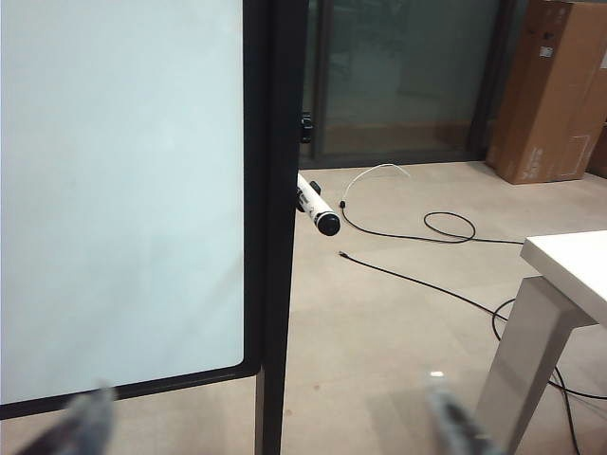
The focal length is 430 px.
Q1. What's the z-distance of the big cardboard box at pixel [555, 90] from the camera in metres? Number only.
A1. 2.49

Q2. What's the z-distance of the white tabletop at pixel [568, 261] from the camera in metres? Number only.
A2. 0.44

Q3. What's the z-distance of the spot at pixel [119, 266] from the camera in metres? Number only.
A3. 0.31

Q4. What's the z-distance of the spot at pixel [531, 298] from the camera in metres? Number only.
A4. 0.48

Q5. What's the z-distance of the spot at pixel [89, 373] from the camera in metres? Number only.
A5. 0.34

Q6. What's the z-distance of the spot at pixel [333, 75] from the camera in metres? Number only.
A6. 2.32

